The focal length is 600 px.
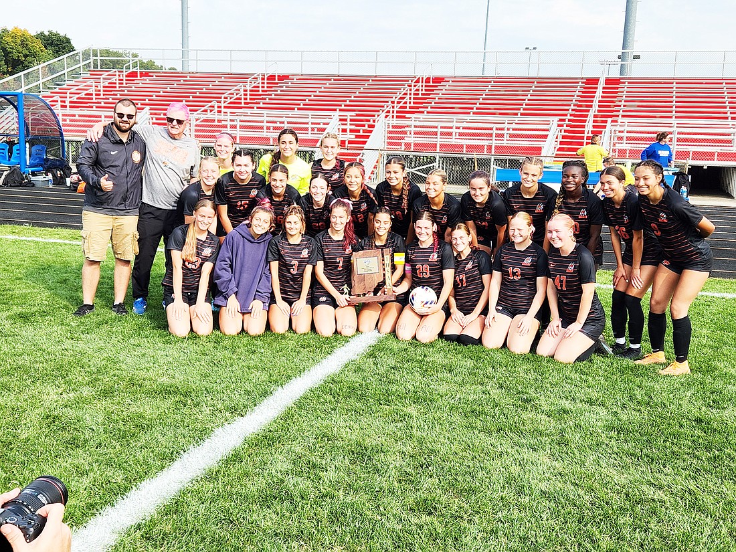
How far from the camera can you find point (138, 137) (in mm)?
5305

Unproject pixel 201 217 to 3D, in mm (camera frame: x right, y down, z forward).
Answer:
(-1356, -478, 4898)

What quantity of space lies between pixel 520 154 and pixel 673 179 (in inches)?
145

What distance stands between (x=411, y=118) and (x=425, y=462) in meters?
17.6

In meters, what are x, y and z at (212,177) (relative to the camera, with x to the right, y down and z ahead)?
(-1.34, -0.84, 5.18)

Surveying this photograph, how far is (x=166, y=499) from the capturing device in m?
2.65

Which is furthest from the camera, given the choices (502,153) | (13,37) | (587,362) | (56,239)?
(13,37)

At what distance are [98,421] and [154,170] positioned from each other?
2652mm

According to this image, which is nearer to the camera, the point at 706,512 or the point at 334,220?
the point at 706,512

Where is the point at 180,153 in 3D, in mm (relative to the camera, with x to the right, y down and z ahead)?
(-1660, -1087, 5352)

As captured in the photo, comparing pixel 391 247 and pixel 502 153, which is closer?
pixel 391 247

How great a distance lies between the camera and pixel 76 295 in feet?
19.6

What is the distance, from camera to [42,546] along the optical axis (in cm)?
155

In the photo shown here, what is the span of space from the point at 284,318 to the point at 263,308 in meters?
0.19

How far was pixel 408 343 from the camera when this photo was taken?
488 centimetres

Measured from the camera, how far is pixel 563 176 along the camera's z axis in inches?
187

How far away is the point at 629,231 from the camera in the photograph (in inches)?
179

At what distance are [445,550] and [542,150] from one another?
13.9 metres

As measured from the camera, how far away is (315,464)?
297cm

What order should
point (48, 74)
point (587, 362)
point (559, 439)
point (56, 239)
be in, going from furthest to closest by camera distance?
point (48, 74) > point (56, 239) > point (587, 362) > point (559, 439)

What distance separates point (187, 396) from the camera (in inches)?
146

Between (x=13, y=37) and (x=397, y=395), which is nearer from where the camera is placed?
(x=397, y=395)

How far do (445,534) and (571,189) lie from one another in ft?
10.2
